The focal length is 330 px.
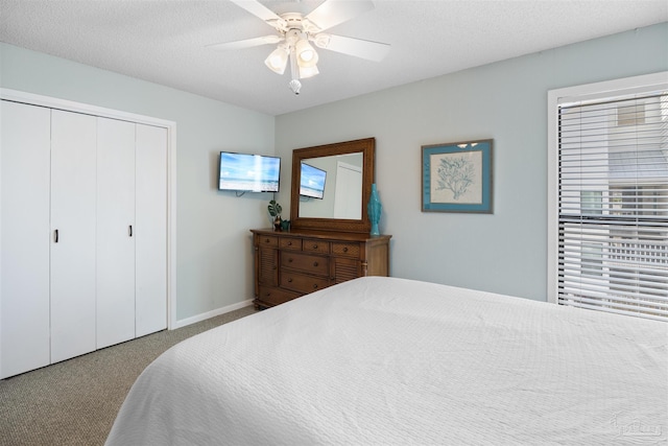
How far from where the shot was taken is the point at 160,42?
2.37 metres

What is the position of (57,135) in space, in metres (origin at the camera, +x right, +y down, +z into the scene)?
(-2.22, -0.70, 2.64)

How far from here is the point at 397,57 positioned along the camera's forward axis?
8.54 ft

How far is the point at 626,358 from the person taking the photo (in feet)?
3.60

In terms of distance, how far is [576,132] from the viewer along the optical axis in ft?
7.95

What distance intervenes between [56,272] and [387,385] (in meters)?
2.95

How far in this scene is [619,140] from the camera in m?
2.27

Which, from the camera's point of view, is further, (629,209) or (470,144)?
(470,144)

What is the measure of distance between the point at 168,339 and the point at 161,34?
260 centimetres

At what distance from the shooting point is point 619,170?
227 cm

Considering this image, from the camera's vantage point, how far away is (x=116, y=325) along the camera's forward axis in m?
3.02

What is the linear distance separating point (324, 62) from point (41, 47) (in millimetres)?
2127

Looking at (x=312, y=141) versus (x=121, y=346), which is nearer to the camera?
(x=121, y=346)

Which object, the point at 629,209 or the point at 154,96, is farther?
the point at 154,96

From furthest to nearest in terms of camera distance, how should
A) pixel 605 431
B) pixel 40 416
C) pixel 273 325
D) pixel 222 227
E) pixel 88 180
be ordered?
1. pixel 222 227
2. pixel 88 180
3. pixel 40 416
4. pixel 273 325
5. pixel 605 431

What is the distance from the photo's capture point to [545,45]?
2.40 metres

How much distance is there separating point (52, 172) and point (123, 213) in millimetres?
600

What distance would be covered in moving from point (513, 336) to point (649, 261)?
166 centimetres

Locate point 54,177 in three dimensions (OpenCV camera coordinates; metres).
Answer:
(-2.23, -0.37, 2.63)

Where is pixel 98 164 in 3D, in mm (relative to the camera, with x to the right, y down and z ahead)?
(-2051, -509, 2861)

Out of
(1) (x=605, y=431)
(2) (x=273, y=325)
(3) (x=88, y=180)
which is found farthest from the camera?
(3) (x=88, y=180)

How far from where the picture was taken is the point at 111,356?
2.80 m

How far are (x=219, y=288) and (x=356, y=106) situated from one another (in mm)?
2599
